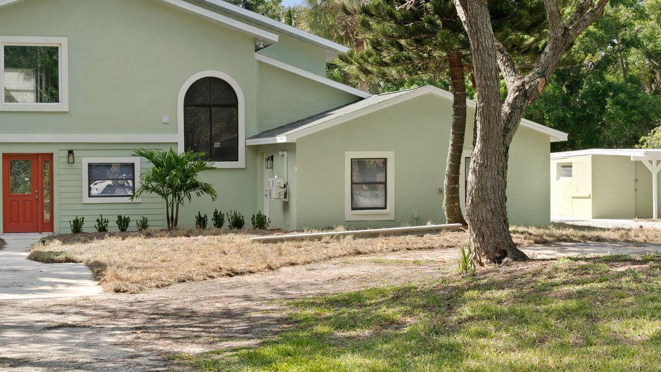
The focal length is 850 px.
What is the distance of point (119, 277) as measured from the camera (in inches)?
532

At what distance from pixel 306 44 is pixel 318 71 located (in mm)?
981

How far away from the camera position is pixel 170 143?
23903mm

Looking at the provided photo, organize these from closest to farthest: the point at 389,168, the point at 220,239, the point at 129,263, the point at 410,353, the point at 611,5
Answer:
the point at 410,353 → the point at 129,263 → the point at 220,239 → the point at 389,168 → the point at 611,5

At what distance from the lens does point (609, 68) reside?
1703 inches

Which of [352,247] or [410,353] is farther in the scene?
[352,247]

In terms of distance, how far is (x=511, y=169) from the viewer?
23.8 meters

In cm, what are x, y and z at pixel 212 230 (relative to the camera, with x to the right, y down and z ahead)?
(-313, 119, 2267)

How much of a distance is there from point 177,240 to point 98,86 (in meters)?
6.37

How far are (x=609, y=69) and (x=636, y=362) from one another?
39.3m

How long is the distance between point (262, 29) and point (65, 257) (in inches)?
409

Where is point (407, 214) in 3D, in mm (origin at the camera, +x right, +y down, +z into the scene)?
(2107, 769, 23374)

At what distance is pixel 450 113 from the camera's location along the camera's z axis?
23838 mm

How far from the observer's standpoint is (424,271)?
13091 millimetres

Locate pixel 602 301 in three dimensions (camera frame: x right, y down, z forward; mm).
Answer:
(2720, 1160, 8502)

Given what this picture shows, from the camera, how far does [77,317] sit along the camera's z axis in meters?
10.5

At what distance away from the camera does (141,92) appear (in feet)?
77.8

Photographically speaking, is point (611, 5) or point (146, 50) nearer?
point (146, 50)

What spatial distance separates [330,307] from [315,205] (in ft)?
39.7

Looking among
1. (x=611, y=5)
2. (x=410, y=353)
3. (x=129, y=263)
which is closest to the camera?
(x=410, y=353)

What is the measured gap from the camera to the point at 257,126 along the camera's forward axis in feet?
80.8

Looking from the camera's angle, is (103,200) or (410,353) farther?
(103,200)

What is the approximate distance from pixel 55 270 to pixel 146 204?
27.9 ft
